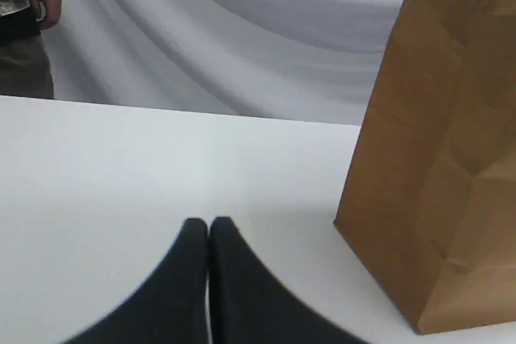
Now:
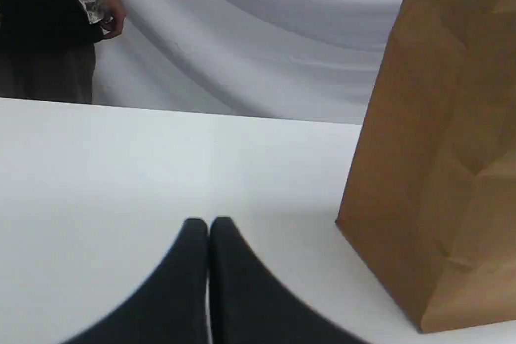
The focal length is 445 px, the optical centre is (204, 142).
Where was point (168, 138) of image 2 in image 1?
[166, 137]
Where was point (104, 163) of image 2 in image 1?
[102, 162]
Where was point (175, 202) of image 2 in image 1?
[173, 202]
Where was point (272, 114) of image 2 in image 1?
[271, 114]
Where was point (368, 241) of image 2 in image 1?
[366, 241]
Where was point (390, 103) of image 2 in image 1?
[389, 104]
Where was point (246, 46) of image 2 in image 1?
[244, 45]
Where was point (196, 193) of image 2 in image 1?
[194, 192]
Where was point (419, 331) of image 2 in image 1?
[416, 332]
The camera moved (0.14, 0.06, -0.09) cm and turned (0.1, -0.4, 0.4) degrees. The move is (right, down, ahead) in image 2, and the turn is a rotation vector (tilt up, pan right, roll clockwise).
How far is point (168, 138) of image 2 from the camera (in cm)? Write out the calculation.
In image 1: (166, 137)
Lens distortion: small
With the camera's turn undone = (166, 137) rotated by (-0.1, 0.4, -0.4) degrees = (169, 138)
Disparity in x = 169 - 168 = 1 px, too small to triangulate
Depth ~ 62.3 cm
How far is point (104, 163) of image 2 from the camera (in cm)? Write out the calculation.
In image 1: (102, 162)
Lens distortion: small
With the camera's turn undone = (102, 162) rotated by (-0.1, 0.4, -0.4) degrees = (105, 163)
Disparity in x = 105 - 104 = 1 px, too small to triangulate
Depth ~ 55.0 cm
